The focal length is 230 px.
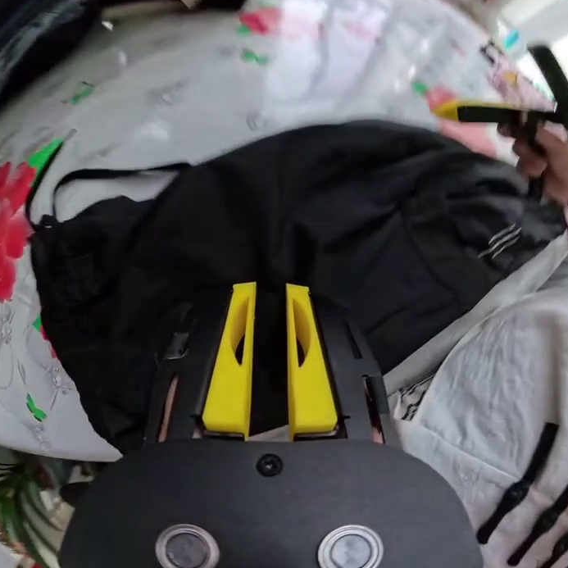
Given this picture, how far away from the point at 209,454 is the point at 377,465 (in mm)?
43

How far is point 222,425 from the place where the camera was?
0.059 meters

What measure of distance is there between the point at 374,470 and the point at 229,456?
3.7 centimetres

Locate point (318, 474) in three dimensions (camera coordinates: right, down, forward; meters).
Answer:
(0.009, 0.046, 0.044)

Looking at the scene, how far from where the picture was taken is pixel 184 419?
2.30 inches

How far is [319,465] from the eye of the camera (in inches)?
1.81

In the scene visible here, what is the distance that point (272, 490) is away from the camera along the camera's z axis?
0.041 meters

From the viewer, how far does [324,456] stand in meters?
0.048

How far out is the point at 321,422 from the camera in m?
0.062

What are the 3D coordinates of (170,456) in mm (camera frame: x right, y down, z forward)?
(-28, 44, 44)

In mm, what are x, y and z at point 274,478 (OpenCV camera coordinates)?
(-2, 46, 43)

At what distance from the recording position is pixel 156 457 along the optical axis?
1.70 inches

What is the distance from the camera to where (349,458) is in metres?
0.048

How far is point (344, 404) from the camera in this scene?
0.217 ft
